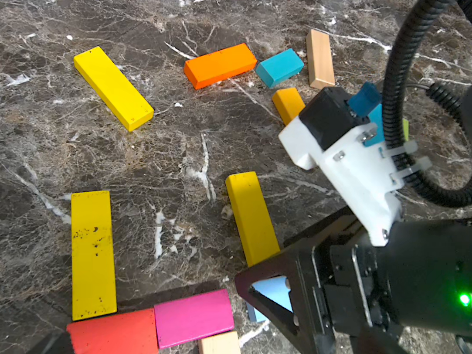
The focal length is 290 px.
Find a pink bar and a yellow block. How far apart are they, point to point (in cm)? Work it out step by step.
Pink bar: at (196, 318), depth ≈ 22.4 cm
Yellow block: at (109, 81), depth ≈ 29.2 cm
Difference across the image ≈ 20.9 cm
Depth difference = 29.2 - 22.4 = 6.8 cm
Distance = √(difference across the image² + depth difference²) = √(20.9² + 6.8²) = 22.0 cm
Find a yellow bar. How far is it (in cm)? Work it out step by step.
Position in the image: (257, 234)
Edge pixels: (235, 222), (268, 213)
Apparent size = √((268 - 235)² + (222 - 213)²) = 34 px
Physical size ≈ 3.3 cm
Distance from the camera = focal length · physical size / apparent size = 290 · 3.3 / 34 = 28.1 cm
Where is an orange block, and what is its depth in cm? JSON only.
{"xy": [231, 61], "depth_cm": 35.0}
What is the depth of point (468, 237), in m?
0.14
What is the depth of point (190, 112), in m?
0.32
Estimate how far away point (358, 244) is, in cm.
15.6
